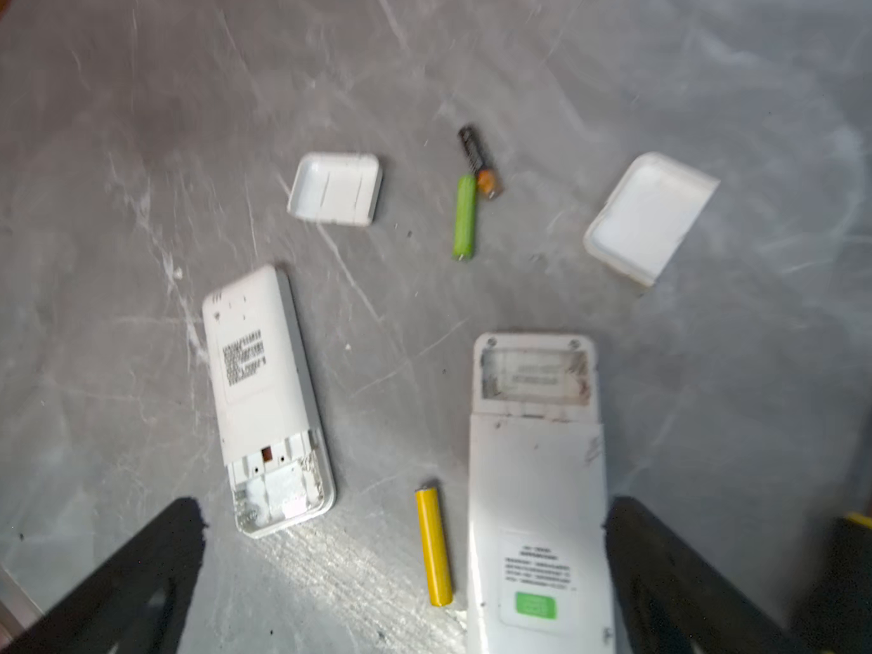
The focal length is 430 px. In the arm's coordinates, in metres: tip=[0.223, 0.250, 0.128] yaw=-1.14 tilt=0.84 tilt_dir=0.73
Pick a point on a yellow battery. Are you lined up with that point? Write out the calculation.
Yellow battery: pixel (427, 495)
Where the gripper would land if lowered straight down: (470, 476)
Error right in the image ≈ -0.023 m
Error up in the image ≈ -0.009 m
Image right, in the arm's axes = (cos(yaw), sin(yaw)) = (cos(-1.14), sin(-1.14)) = (0.418, -0.909)
Image up, in the arm's axes = (-sin(yaw), cos(yaw)) = (0.909, 0.418)
Move = error right × image right + error up × image up = -0.023 × (0.418, -0.909) + (-0.009) × (0.909, 0.418) = (-0.018, 0.017) m
Goal = tip + move = (0.223, 0.250) + (-0.018, 0.017) = (0.205, 0.267) m
Distance to move = √((-0.018)² + 0.017²) = 0.025 m
Lined up (within 0.02 m)? 0.025 ≥ 0.02, so no
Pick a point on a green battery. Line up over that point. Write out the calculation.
Green battery: pixel (465, 210)
Where the gripper would land if lowered straight down: (470, 476)
Error right in the image ≈ 0.002 m
Error up in the image ≈ 0.122 m
Image right, in the arm's axes = (cos(yaw), sin(yaw)) = (cos(-1.14), sin(-1.14)) = (0.418, -0.909)
Image up, in the arm's axes = (-sin(yaw), cos(yaw)) = (0.909, 0.418)
Move = error right × image right + error up × image up = 0.002 × (0.418, -0.909) + 0.122 × (0.909, 0.418) = (0.112, 0.049) m
Goal = tip + move = (0.223, 0.250) + (0.112, 0.049) = (0.335, 0.299) m
Distance to move = √(0.112² + 0.049²) = 0.122 m
Lined up to begin with (within 0.02 m)? 0.122 ≥ 0.02, so no
